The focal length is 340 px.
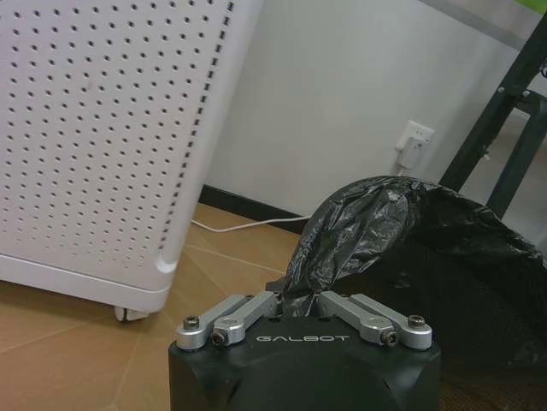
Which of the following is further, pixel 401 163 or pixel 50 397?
pixel 401 163

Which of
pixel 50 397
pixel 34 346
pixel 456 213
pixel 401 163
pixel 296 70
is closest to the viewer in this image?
pixel 456 213

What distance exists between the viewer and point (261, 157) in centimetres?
95.0

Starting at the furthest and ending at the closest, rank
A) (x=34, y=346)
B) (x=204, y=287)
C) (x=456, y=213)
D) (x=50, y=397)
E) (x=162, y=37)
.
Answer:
(x=204, y=287) > (x=34, y=346) > (x=50, y=397) > (x=162, y=37) > (x=456, y=213)

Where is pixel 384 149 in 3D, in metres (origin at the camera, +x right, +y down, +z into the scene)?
(0.310, -0.177, 0.956)

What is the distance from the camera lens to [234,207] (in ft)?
3.283

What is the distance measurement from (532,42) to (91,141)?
0.905 m

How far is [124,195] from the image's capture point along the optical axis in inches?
16.34

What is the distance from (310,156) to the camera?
3.133ft

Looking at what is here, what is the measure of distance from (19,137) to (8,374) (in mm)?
290

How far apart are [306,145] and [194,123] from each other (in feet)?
1.932

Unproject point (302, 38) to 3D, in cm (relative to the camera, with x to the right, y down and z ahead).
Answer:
(6.6, -42.5, 82.1)

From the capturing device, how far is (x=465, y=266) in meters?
0.272

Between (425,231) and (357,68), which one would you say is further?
(357,68)

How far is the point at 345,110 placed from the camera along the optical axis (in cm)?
90.4

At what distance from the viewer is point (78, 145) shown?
1.273 ft

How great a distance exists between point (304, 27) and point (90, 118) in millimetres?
621

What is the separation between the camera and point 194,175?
0.430 metres

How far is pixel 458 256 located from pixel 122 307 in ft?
1.549

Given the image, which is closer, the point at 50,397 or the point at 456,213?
the point at 456,213

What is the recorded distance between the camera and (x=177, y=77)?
1.180 ft

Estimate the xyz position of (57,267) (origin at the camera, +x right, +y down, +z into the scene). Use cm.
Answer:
(-29.9, 7.7, 45.7)

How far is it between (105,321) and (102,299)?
67mm
